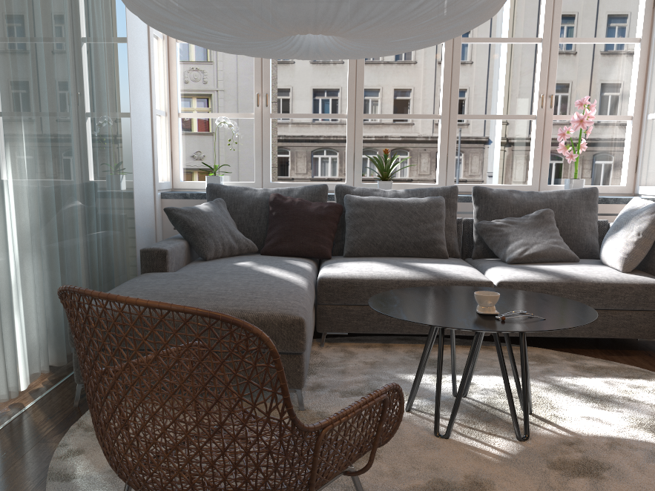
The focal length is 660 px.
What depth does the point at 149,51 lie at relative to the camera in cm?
444

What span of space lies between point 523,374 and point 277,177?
59025mm

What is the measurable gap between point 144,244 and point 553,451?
2.94m

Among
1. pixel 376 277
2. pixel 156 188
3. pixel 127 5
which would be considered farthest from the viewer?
pixel 156 188

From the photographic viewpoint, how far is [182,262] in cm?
380

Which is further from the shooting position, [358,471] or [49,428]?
[49,428]

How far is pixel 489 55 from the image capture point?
5548cm

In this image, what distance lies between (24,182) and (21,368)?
750 mm

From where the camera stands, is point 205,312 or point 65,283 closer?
point 205,312

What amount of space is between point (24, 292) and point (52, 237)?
352mm

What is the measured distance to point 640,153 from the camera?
4914mm

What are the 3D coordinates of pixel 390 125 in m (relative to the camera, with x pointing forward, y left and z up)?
(58.71, -5.48, 10.38)

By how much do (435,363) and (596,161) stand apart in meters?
51.6

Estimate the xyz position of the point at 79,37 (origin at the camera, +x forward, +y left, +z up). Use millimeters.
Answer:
(3252, 1206, 1004)

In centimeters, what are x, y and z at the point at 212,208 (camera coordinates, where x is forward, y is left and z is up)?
(418, 73, 24)

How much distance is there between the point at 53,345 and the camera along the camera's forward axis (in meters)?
2.89

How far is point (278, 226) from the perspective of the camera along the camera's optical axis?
4217 mm

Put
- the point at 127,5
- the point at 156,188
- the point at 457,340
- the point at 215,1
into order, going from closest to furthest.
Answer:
the point at 215,1
the point at 127,5
the point at 457,340
the point at 156,188

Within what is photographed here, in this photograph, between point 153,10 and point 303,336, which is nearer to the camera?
point 153,10

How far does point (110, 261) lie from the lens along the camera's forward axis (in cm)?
366

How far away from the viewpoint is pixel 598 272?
3.70 meters

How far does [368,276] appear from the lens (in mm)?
3587

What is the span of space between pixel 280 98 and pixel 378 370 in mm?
59861
